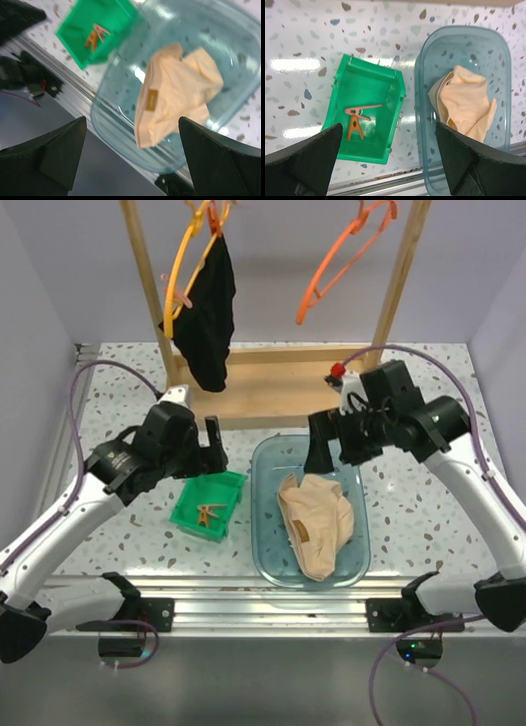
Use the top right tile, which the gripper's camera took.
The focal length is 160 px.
Measured only along the gripper's pointing direction, how far away from the fingertips is the tub at (422, 94)?
A: 14.5 inches
B: 4.6 inches
C: 8.1 inches
D: 25.8 inches
B

How far off are the gripper fingertips from the green bin at (367, 134)?
A: 8.4 inches
B: 15.9 inches
A

How much left-right adjustment before the fingers are lined up with the tub at (422, 94)?
A: left by 2.0 inches
B: right by 2.0 inches
B

